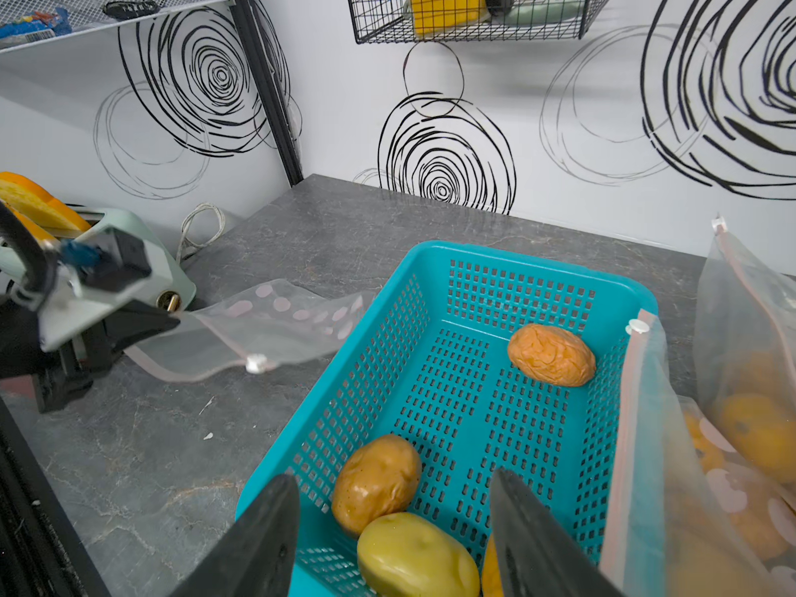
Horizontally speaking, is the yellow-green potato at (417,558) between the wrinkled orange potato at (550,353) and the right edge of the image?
no
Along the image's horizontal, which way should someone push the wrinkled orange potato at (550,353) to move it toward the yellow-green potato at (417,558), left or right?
left
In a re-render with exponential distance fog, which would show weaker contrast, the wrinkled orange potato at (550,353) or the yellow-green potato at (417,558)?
the wrinkled orange potato
